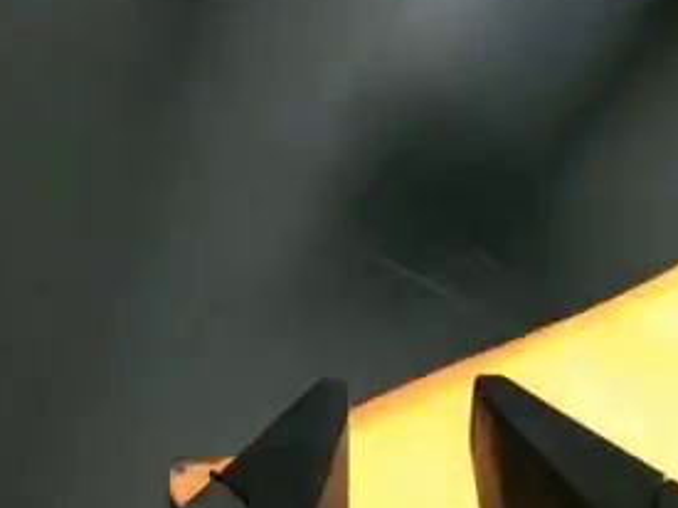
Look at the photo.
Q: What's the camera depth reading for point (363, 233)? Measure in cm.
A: around 23.5 cm
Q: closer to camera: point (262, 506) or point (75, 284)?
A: point (262, 506)
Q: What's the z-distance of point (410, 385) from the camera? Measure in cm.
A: around 21.3 cm
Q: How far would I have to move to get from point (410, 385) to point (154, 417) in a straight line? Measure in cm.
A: around 6.8 cm
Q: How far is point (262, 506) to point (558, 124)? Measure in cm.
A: around 24.6 cm
